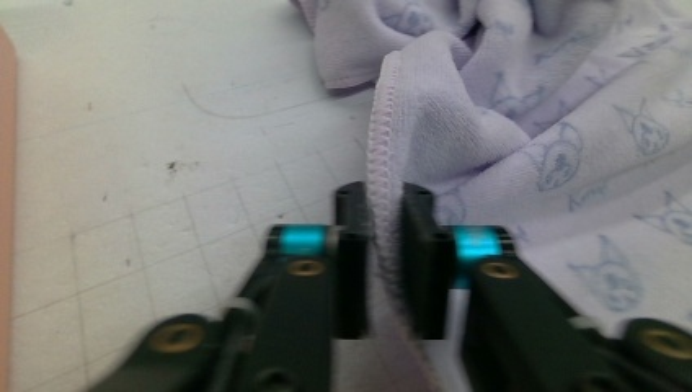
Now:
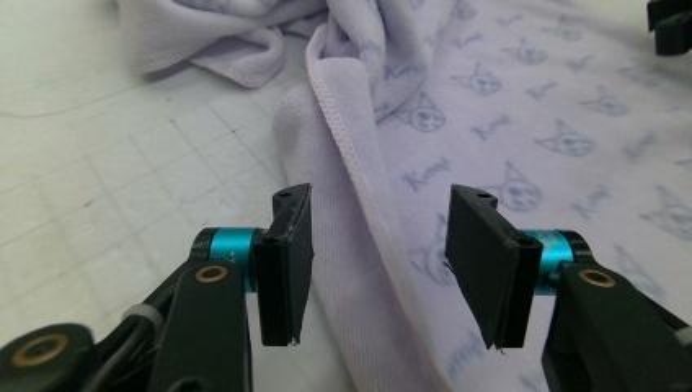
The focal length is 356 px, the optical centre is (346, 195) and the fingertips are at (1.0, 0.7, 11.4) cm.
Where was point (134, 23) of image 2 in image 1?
[340, 39]
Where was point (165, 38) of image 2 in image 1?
[367, 57]
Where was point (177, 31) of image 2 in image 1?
[381, 52]
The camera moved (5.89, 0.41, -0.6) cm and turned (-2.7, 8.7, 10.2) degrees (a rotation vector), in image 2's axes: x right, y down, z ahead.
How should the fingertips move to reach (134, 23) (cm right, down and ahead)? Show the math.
Same point in image 1: (340, 39)
Lens distortion: small
With the camera's turn undone = (340, 39) rotated by (2.7, -8.7, -10.2) degrees = (254, 24)
Shift in x = 254 - 134 = 120 px
Pixels from centre = 254 - 346 = -92 px
Depth = (focal length * move right - pixels from centre * move ahead) / shift = (356 * 5.89 - (-92) * (-0.6)) / 120 = (2096.84 - 55.2) / 120 = 2041.64 / 120 = 17.0 cm
Right of the camera = (x - centre x) * depth / focal length = (134 - 346) * 17.0 / 356 = -10.1 cm
Down from the camera = (y - centre y) * depth / focal length = (23 - 195) * 17.0 / 356 = -8.2 cm
From the fingertips = (right, down, depth) - fingertips = (-10.1, -8.2, 17.0) - (1.0, 0.7, 11.4) = (-11.1, -8.9, 5.6) cm
Between the fingers? no
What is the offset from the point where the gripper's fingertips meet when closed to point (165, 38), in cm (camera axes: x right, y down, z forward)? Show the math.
Same point in image 1: (367, 57)
Lens distortion: small
With the camera's turn undone = (367, 57) rotated by (2.7, -8.7, -10.2) degrees = (286, 39)
Shift in x = 286 - 165 = 121 px
Pixels from centre = 286 - 346 = -60 px
Depth = (focal length * move right - pixels from centre * move ahead) / shift = (356 * 5.89 - (-60) * (-0.6)) / 121 = (2096.84 - 36) / 121 = 2060.84 / 121 = 17.0 cm
Right of the camera = (x - centre x) * depth / focal length = (165 - 346) * 17.0 / 356 = -8.6 cm
Down from the camera = (y - centre y) * depth / focal length = (38 - 195) * 17.0 / 356 = -7.5 cm
From the fingertips = (right, down, depth) - fingertips = (-8.6, -7.5, 17.0) - (1.0, 0.7, 11.4) = (-9.6, -8.2, 5.6) cm
Between the fingers? no
